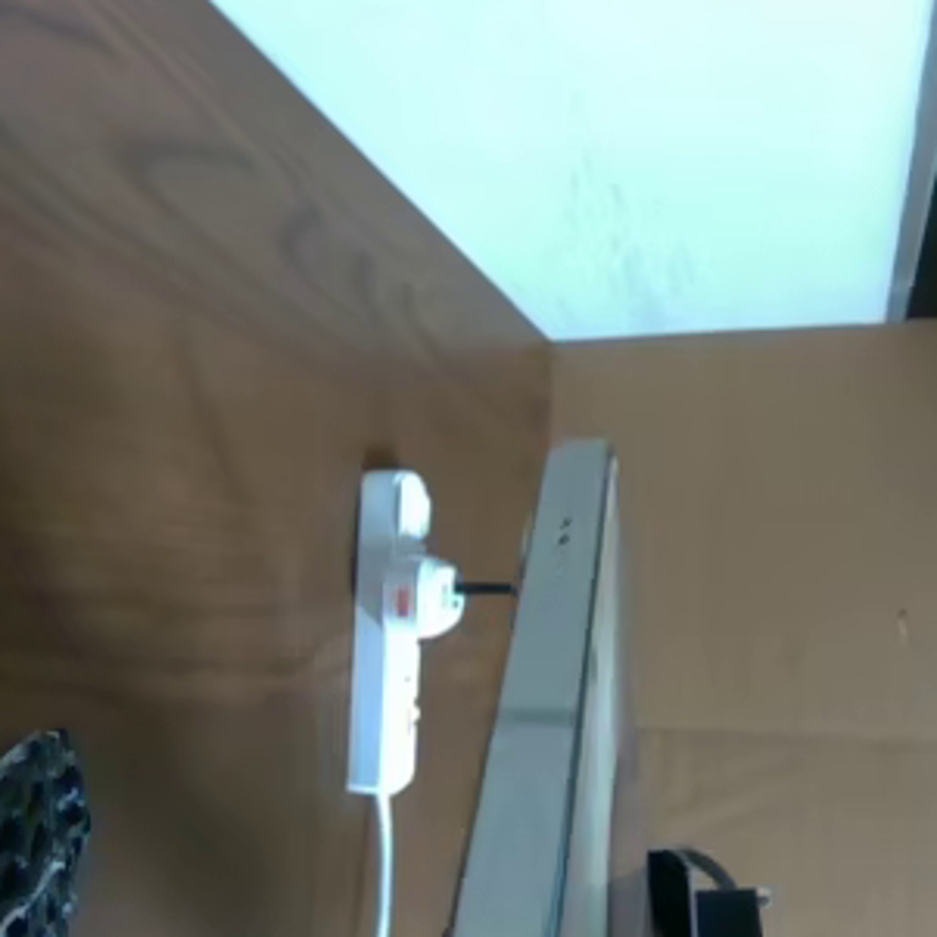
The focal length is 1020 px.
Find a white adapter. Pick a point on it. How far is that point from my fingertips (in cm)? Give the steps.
Where the fingertips would meet: at (560, 801), depth ~ 9.5 cm
White adapter: at (409, 599), depth ~ 63.3 cm
Forward = object depth - fingertip depth = 63.3 - 9.5 = 53.8 cm
Right of the fingertips ~ -10.0 cm
Down from the fingertips ~ 6.4 cm
Distance = sqrt(forward**2 + right**2 + down**2) = sqrt(53.8**2 + (-10.0)**2 + 6.4**2) = 55.1 cm
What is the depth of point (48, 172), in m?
0.399
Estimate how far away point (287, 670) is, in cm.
57.3
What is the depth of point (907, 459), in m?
1.012
